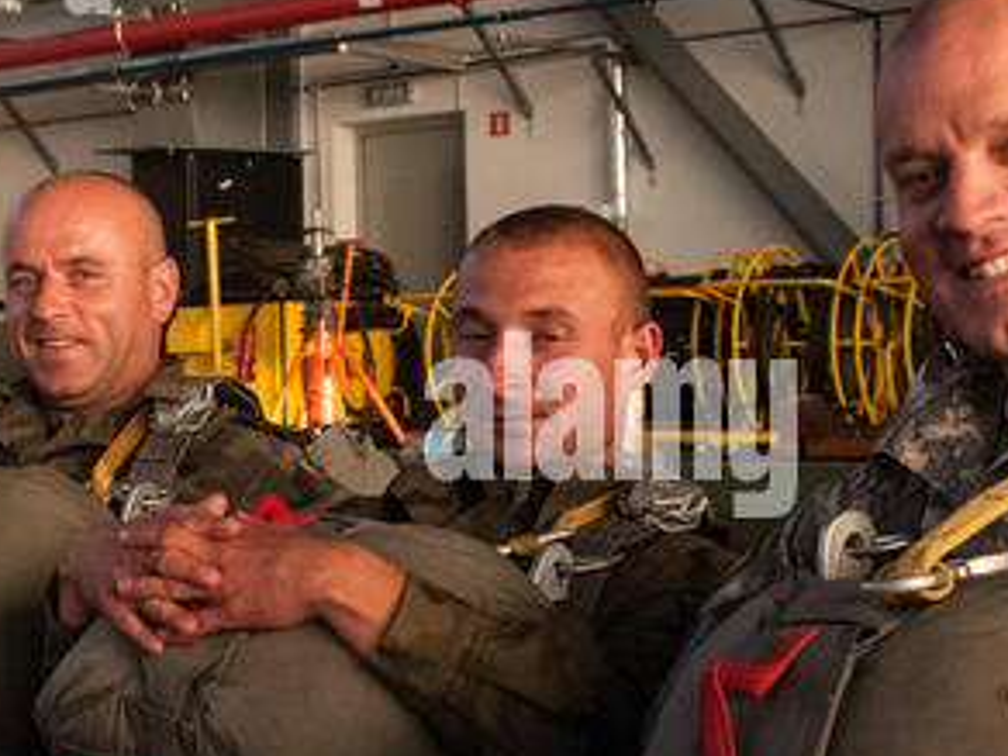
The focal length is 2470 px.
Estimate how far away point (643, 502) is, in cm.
197.4
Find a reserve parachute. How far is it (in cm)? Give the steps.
Location: (281, 719)
Endpoints: (53, 754), (543, 605)
Size in pixels = sqrt((543 - 53)^2 + (754 - 605)^2) = 512 px
Actual size: about 34.0 cm
Distance from the camera = focal length * actual size / size in pixels = 2470 * 34.0 / 512 = 164.0 cm
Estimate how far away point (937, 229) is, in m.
1.583
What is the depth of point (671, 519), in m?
1.964
